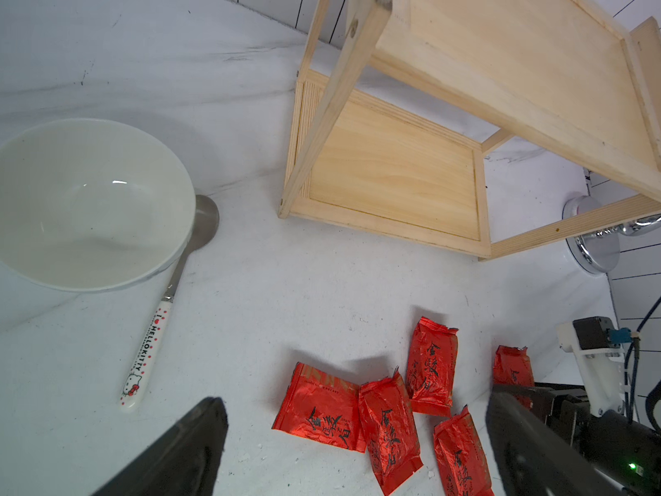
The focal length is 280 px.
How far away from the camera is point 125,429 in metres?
0.227

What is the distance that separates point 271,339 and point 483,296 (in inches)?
12.05

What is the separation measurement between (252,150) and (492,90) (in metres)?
0.247

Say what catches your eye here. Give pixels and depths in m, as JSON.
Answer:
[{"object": "white bowl", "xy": [80, 201], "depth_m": 0.244}, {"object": "spoon", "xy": [153, 339], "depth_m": 0.241}]

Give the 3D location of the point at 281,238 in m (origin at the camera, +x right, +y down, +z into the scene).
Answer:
(-0.052, -0.010, 0.307)

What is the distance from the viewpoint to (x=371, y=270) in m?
0.338

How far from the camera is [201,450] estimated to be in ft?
0.261

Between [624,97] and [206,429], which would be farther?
[624,97]

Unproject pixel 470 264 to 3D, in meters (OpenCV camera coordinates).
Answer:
(0.208, 0.023, 0.398)

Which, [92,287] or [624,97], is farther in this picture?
[624,97]

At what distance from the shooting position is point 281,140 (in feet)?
1.098

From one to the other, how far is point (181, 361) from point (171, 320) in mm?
35

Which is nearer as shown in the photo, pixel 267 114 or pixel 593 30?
pixel 593 30

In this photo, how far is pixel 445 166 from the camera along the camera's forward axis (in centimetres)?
39.5

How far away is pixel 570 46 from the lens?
202 mm

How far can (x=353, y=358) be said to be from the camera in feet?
0.999

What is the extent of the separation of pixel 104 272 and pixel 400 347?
0.950 ft

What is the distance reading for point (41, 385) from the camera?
217 millimetres
